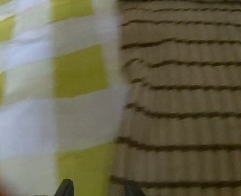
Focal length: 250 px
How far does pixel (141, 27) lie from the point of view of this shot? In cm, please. 25.2 centimetres.
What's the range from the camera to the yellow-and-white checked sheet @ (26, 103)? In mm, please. 235 millimetres.
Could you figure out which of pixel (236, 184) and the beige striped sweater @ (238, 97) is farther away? The beige striped sweater @ (238, 97).
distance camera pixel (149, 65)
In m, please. 0.225 metres.
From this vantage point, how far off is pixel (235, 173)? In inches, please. 6.4 inches.
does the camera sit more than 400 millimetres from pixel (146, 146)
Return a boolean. False
